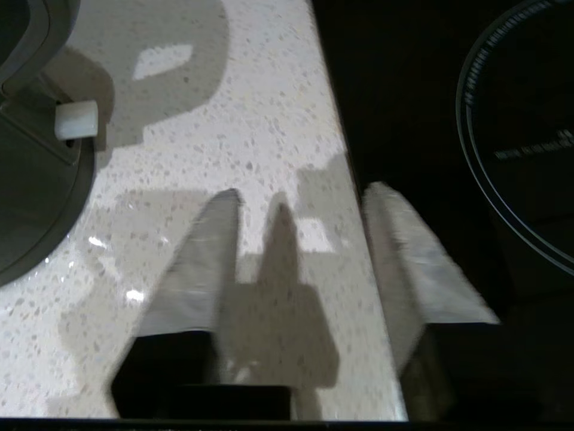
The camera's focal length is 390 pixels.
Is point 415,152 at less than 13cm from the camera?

no

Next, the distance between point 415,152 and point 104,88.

roughly 19.5cm

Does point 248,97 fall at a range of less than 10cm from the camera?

no

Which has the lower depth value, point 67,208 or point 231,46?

point 67,208

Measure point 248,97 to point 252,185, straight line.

roughly 5.8cm

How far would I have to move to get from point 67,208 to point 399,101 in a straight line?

roughly 19.9cm

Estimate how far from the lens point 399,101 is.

roughly 23.4cm

